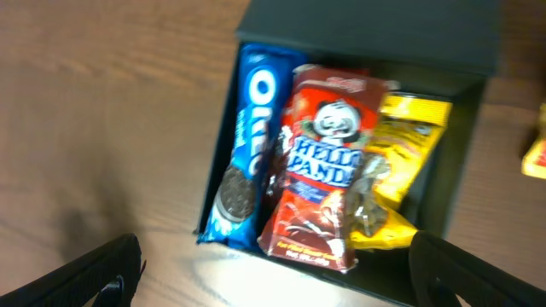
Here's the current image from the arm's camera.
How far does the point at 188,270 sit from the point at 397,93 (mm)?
310 mm

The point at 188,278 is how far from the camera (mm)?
340 mm

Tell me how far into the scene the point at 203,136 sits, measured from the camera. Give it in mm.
332 mm

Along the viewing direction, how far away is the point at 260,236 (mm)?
231 mm

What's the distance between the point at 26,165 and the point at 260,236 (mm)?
398 mm

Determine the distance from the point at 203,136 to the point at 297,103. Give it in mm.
155 mm

